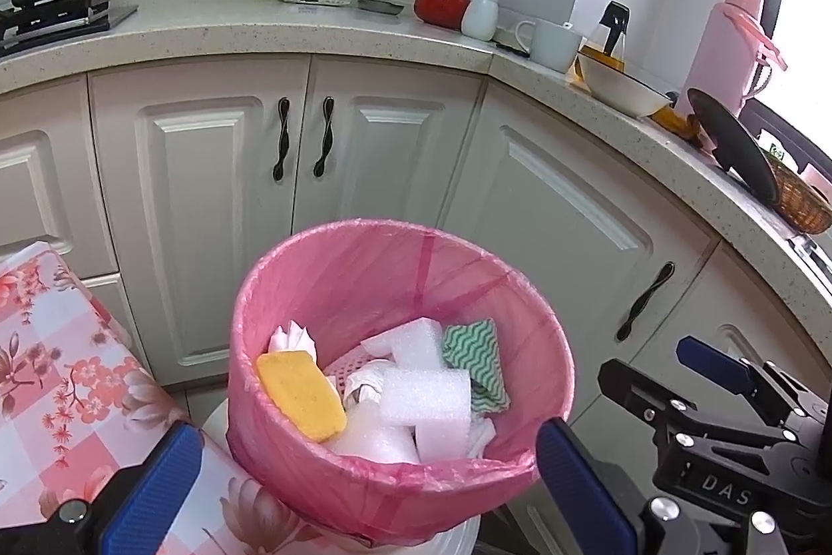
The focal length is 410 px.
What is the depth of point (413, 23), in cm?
67.9
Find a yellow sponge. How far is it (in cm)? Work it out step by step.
Location: (291, 378)
Edge pixels: (272, 352), (333, 437)
Apparent size = √((333 − 272)² + (437 − 352)²) = 105 px
True size ≈ 7.0 cm
Depth = focal length × true size / apparent size = 410 × 7.0 / 105 = 27.3 cm
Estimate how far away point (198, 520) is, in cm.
21.2
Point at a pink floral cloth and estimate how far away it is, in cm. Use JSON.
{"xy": [46, 366], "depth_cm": 25.5}
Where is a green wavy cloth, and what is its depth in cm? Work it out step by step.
Location: (468, 348)
Edge pixels: (465, 324), (483, 413)
Apparent size = √((483 − 465)² + (413 − 324)²) = 91 px
True size ≈ 8.0 cm
Depth = focal length × true size / apparent size = 410 × 8.0 / 91 = 36.0 cm
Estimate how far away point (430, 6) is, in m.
0.74
